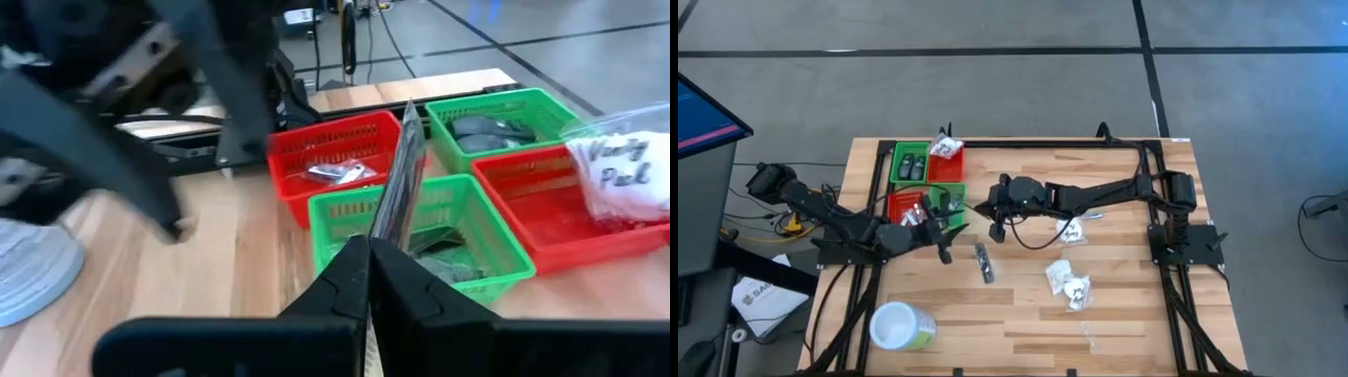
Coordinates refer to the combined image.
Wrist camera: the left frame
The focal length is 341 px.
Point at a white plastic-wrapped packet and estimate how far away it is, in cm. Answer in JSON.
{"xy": [620, 174], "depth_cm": 28.9}
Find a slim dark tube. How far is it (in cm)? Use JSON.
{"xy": [400, 189], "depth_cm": 13.7}
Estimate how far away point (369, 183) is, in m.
0.327
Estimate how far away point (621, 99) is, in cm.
224.4
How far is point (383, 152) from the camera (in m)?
0.428
